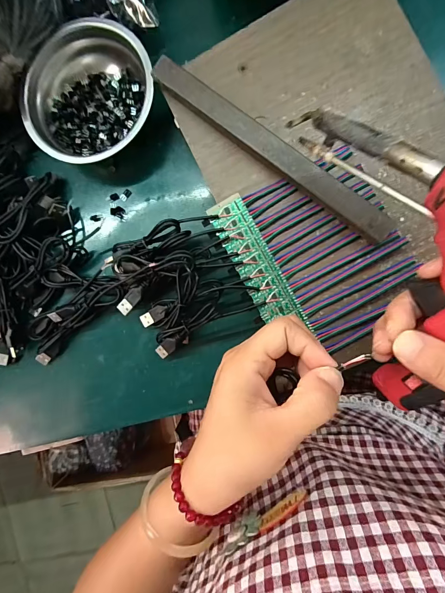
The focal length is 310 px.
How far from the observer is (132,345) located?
31.6cm

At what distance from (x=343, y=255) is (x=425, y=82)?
14.9cm

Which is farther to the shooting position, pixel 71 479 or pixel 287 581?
pixel 71 479

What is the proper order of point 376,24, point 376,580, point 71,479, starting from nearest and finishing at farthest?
point 376,580
point 376,24
point 71,479

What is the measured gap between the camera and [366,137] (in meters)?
0.173

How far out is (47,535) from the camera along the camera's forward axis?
43.96 inches

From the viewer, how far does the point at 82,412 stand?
324 mm

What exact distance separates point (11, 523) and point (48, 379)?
49.03 inches

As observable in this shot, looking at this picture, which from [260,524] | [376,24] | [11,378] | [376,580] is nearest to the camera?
[376,580]

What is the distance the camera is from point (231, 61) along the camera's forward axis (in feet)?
0.885

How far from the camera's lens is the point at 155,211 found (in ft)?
1.030

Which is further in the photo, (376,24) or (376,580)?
(376,24)

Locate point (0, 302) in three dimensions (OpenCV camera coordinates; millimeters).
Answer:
(-220, 6, 308)

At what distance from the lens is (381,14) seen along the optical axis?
0.253m

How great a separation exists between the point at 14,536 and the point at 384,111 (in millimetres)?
1626

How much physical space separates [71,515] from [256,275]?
1.309 metres

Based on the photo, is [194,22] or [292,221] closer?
[292,221]

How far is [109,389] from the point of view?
320mm

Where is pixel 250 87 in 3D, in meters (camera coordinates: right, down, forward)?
(0.024, -0.180, 0.269)

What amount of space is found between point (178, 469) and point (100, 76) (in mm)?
371

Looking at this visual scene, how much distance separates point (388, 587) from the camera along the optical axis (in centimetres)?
15.8

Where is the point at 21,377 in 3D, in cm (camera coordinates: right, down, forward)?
(-21.5, 8.6, 33.3)

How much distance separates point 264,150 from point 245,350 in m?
0.165
